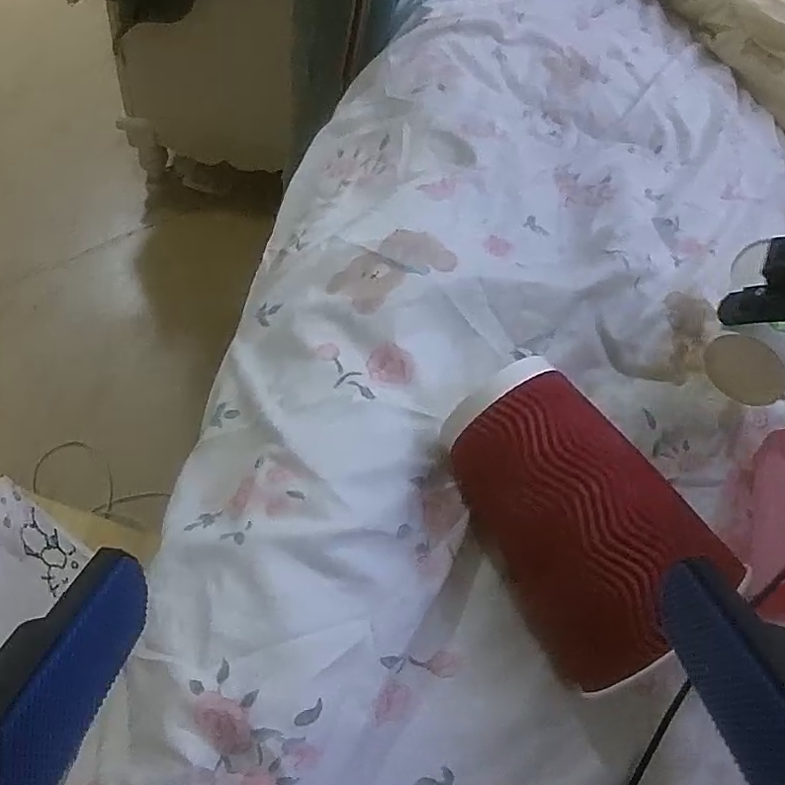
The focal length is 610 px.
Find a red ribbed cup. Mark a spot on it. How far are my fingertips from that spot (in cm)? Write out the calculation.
Where the fingertips would meet: pixel (401, 542), depth: about 13.1 cm
Red ribbed cup: pixel (582, 522), depth: about 20.9 cm
Ahead = object depth - fingertip depth = 20.9 - 13.1 = 7.8 cm
Right of the fingertips: about 6.5 cm
Down from the fingertips: about 1.5 cm
Distance = sqrt(ahead^2 + right^2 + down^2) = sqrt(7.8^2 + 6.5^2 + 1.5^2) = 10.3 cm
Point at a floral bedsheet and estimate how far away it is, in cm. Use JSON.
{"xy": [335, 736], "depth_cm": 19.1}
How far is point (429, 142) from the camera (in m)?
0.37
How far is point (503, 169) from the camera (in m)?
0.38
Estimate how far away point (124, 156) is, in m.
0.99
